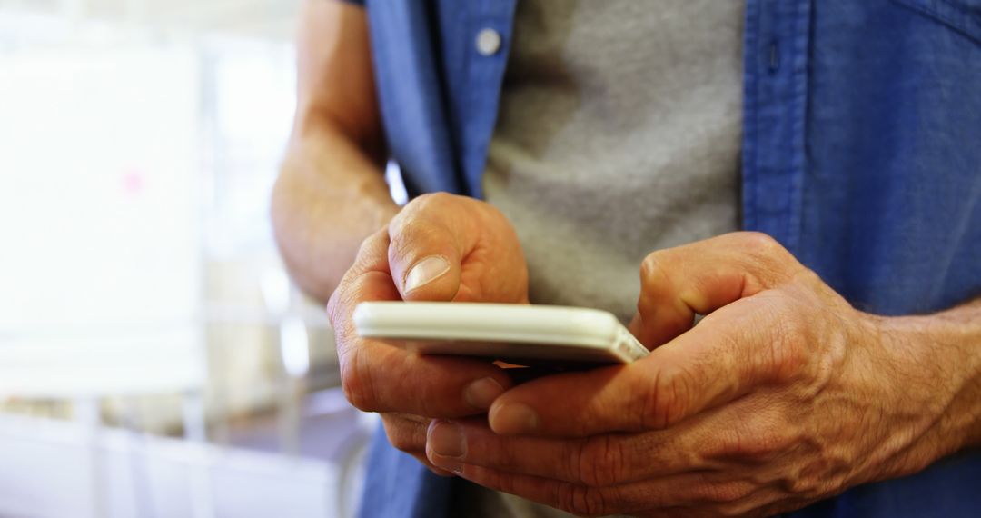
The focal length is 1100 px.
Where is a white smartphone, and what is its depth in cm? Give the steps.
Position in the image: (501, 332)
Edge pixels: (354, 320), (646, 349)
Size in the image = √((646 − 354)² + (349 − 320)²) = 293 px
Real size ≈ 7.6 cm
Depth = focal length × real size ÷ size in the image = 1100 × 7.6 ÷ 293 = 28.5 cm
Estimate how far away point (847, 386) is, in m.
0.36
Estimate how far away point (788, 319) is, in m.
0.34
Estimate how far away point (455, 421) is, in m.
0.34
